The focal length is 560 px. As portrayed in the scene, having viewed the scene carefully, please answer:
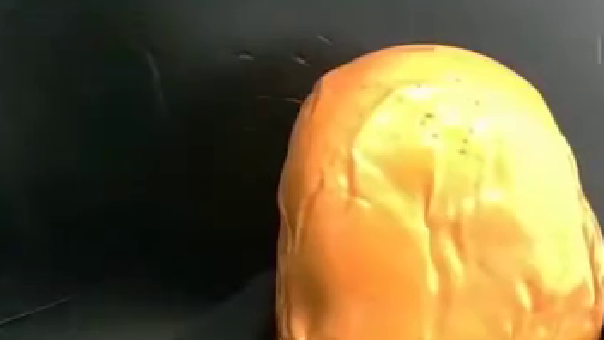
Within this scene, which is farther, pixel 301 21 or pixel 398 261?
pixel 301 21

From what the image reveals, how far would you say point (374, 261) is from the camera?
70 mm

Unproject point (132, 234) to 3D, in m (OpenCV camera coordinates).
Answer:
(-0.030, 0.012, 0.106)

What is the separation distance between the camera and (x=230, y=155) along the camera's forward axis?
4.22 inches

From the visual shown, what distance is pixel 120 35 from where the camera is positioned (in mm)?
100

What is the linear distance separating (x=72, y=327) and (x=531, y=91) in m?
0.09

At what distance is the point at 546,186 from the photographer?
2.84 inches

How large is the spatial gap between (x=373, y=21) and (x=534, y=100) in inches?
1.60

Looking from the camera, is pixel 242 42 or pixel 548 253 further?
pixel 242 42

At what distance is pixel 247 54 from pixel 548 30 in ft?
0.21

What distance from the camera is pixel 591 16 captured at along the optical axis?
0.12 meters

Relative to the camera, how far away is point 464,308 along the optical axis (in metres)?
0.07

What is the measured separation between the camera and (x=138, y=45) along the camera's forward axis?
10.0cm

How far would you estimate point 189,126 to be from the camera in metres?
0.10

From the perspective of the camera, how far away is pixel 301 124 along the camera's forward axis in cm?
8.1

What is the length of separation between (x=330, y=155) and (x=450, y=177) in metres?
0.02

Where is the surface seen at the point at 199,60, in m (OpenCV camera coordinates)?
(-0.018, -0.019, 0.103)

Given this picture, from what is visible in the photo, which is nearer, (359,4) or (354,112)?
(354,112)

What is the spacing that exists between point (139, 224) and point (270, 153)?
27 millimetres

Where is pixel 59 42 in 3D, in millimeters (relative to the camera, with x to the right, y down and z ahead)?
(-39, -21, 98)

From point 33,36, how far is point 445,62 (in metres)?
0.07
